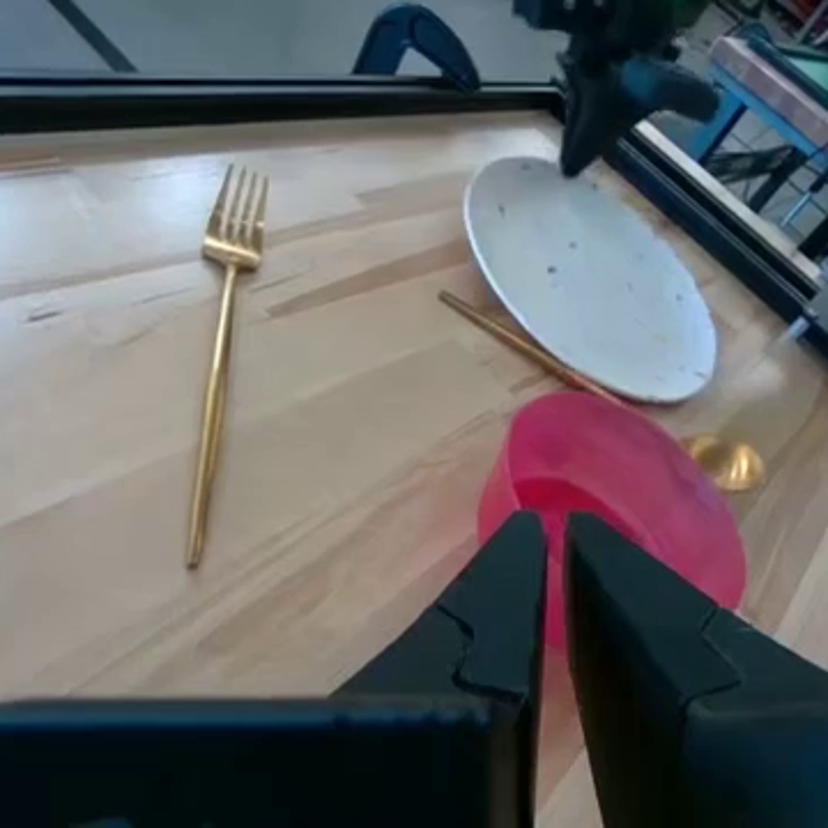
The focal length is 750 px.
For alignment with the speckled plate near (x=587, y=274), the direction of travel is right.
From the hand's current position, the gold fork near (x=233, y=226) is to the left.
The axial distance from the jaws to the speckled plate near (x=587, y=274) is 43.9 cm.
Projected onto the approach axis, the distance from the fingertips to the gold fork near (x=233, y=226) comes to 29.0 cm.
